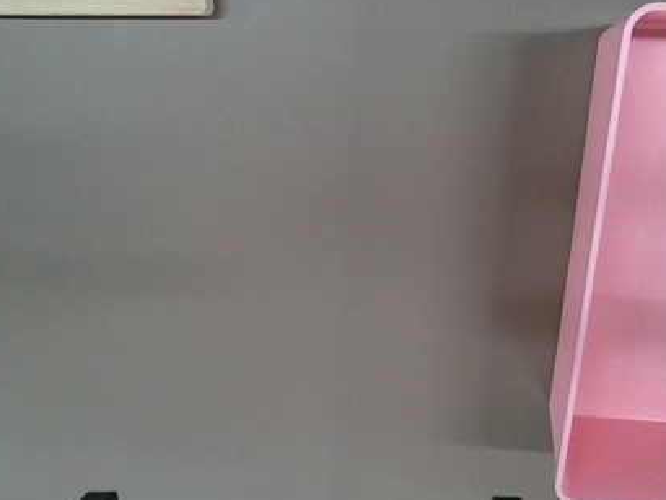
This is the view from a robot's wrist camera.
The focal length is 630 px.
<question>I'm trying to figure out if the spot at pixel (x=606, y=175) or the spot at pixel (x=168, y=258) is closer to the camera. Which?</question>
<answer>I'd say the spot at pixel (x=606, y=175).</answer>
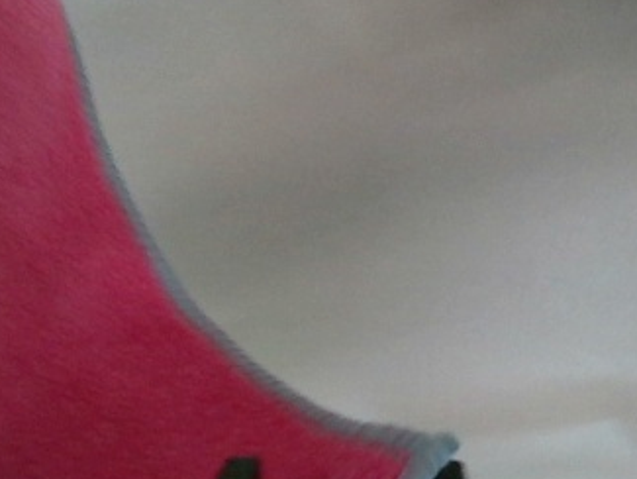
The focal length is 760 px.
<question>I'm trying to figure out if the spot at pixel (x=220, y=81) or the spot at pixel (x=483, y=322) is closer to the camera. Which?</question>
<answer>I'd say the spot at pixel (x=220, y=81).</answer>
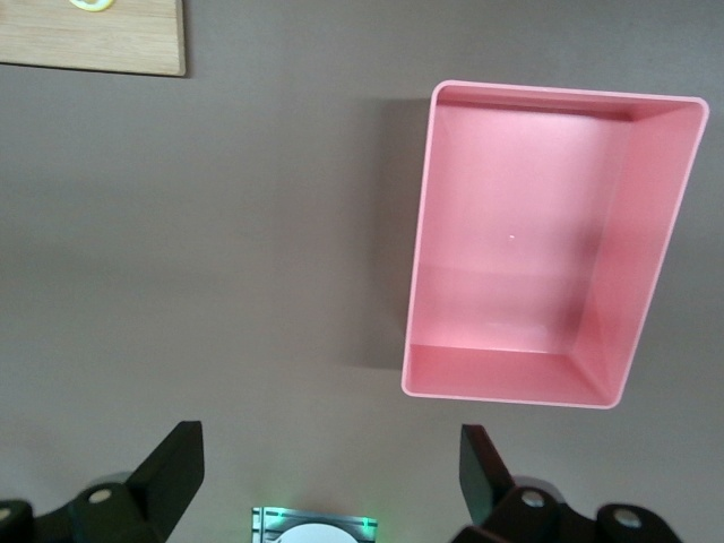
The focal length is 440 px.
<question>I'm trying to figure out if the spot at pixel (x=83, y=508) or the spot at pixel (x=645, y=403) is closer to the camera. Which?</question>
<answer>I'd say the spot at pixel (x=83, y=508).</answer>
